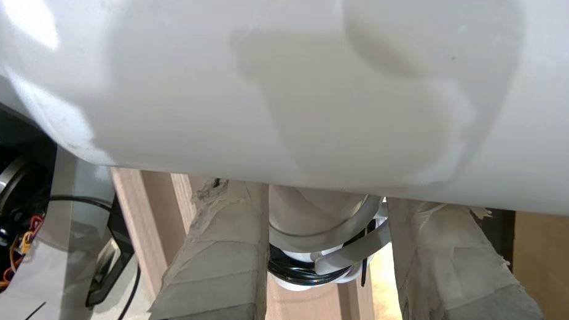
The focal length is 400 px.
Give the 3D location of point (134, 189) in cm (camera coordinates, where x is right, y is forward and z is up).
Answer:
(-12.9, 34.7, -2.5)

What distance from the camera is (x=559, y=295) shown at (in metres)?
0.339

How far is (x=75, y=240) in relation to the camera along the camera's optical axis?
600 mm

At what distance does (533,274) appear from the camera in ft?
1.240

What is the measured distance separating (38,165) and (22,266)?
0.512 feet

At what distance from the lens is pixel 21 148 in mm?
567

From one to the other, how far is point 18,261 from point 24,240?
0.035m

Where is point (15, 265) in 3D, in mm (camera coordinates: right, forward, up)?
(-416, 619, -163)

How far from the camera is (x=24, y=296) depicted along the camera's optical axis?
1.989 feet

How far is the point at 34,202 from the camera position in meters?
0.633

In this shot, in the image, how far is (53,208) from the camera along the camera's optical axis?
22.92 inches

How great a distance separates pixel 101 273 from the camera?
65.5 centimetres

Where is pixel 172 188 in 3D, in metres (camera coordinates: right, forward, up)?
(-0.116, 0.416, -0.029)

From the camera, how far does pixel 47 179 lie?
0.588 meters
